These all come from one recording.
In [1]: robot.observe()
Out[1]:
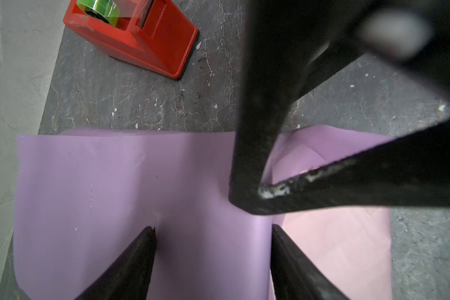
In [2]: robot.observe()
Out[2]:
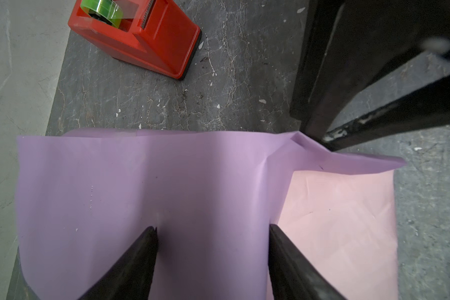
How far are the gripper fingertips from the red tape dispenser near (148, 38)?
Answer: 16.2 cm.
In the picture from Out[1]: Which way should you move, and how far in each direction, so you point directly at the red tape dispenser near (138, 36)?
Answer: Left: 6.4 cm, up: 10.0 cm.
